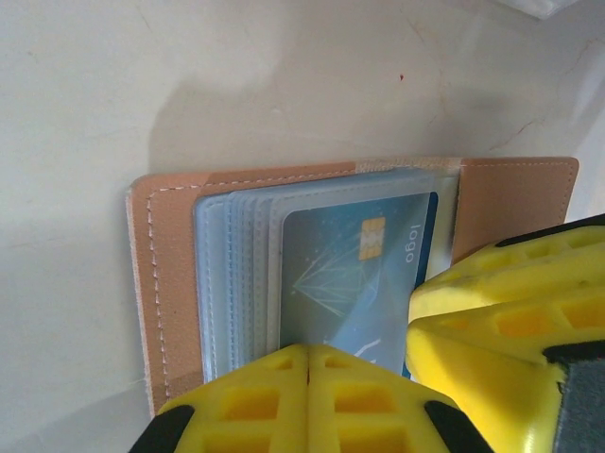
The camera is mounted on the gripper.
nearer of the point at <351, 226> and the point at <529, 385> ... The point at <529, 385>.
card holder (x, y) ... <161, 283>
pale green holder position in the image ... No pale green holder in view.
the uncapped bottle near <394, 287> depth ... Not visible.
